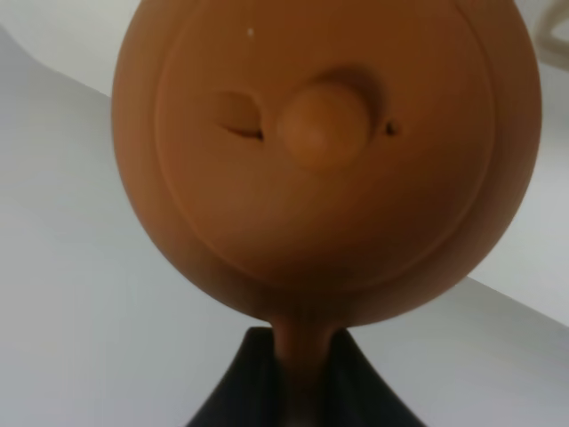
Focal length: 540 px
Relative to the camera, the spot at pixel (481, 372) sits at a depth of 457 mm.
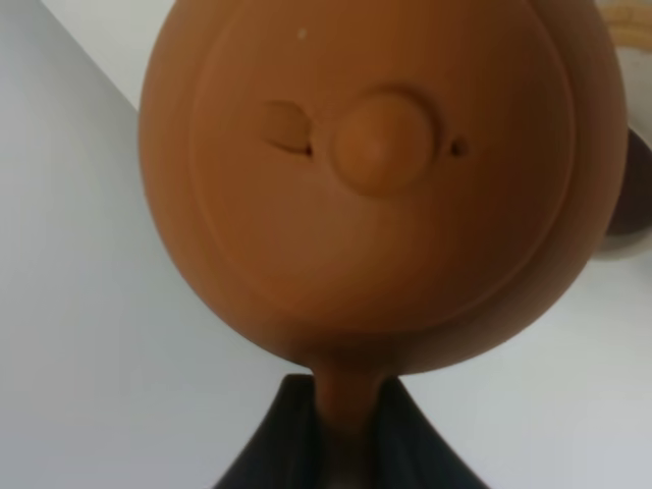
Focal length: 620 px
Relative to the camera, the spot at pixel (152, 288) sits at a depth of 475 mm.
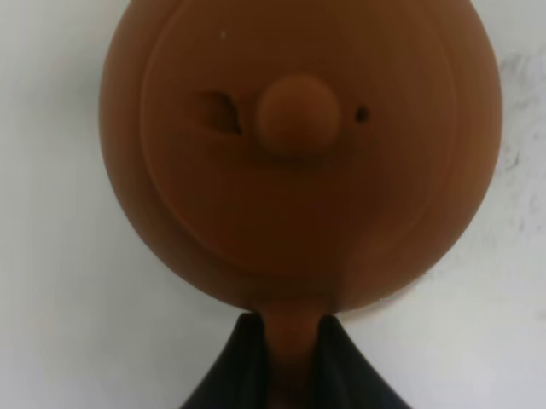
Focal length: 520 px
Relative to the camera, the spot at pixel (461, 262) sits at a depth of 203 mm.
